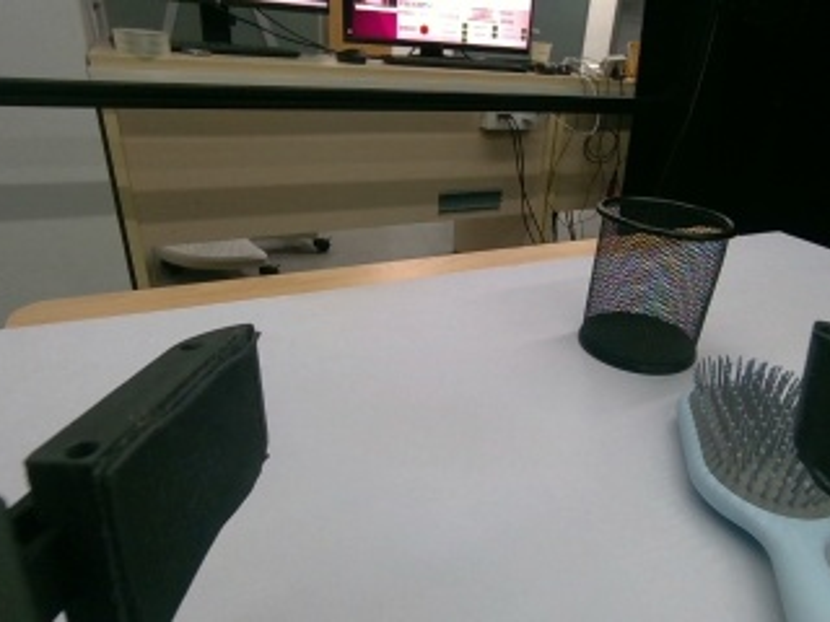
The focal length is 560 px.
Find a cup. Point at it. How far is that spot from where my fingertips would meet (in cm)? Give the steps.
Where the fingertips would meet: at (518, 343), depth ~ 11.2 cm
Cup: at (662, 239), depth ~ 33.4 cm
Forward = object depth - fingertip depth = 33.4 - 11.2 = 22.2 cm
Right of the fingertips ~ 10.7 cm
Down from the fingertips ~ -4.8 cm
Distance = sqrt(forward**2 + right**2 + down**2) = sqrt(22.2**2 + 10.7**2 + (-4.8)**2) = 25.1 cm
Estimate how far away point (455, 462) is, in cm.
27.4
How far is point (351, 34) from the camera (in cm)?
162.6
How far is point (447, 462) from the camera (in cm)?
27.4
